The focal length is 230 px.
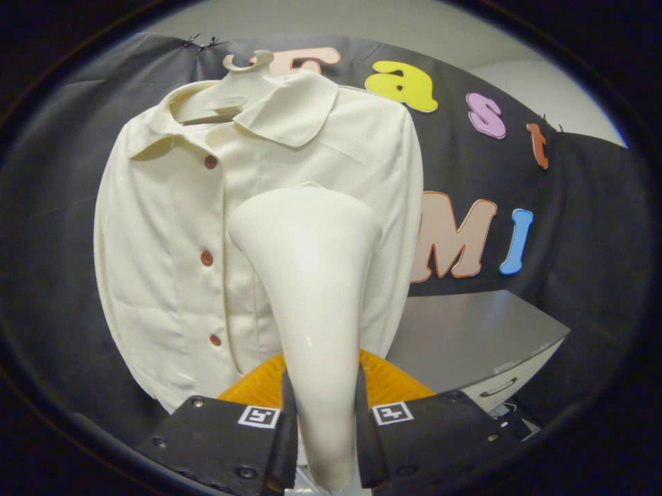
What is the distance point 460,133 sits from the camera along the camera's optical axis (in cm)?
53.6

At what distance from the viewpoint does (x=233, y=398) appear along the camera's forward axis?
0.071 metres

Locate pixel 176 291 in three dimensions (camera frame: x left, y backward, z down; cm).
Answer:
(16.1, -19.1, 5.1)

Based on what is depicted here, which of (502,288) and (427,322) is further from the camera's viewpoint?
(502,288)

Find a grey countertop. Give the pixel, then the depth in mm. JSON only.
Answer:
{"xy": [467, 337], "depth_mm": 336}

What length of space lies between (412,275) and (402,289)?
449 millimetres

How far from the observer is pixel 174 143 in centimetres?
16.0

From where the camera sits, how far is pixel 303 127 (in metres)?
0.175

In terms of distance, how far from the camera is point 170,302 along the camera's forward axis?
192 millimetres

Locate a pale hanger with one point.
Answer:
(246, 83)

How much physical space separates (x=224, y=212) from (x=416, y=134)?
0.227 meters

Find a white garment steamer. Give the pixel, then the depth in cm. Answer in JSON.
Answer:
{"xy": [308, 275], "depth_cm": 11.3}

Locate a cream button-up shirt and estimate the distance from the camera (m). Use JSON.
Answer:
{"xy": [170, 234], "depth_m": 0.183}

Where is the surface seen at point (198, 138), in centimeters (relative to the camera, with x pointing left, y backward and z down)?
(12.0, -15.7, -11.6)

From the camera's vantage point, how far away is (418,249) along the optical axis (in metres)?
0.615

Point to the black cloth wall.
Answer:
(570, 207)

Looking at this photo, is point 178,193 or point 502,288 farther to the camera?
point 502,288

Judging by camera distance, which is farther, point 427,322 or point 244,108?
point 427,322

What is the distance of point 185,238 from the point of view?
184 millimetres

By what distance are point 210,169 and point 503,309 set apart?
2.188 feet

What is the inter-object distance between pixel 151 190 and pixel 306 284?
20.8cm

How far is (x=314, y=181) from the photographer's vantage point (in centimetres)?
18.6
